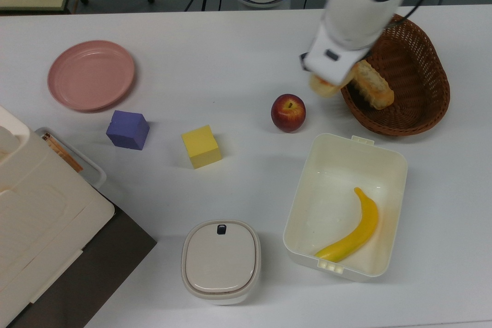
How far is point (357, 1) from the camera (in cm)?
47.9
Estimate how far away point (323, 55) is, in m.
0.59
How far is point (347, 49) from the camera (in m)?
0.59
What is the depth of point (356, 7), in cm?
48.8
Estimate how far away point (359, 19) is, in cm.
50.6
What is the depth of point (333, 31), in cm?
57.3
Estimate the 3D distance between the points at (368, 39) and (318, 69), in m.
0.08
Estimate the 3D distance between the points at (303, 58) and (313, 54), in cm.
12.6
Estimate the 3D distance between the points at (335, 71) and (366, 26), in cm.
9.0
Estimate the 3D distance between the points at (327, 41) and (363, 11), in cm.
10.5
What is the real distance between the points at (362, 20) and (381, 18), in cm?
2.3
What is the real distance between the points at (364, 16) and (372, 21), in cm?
1.5
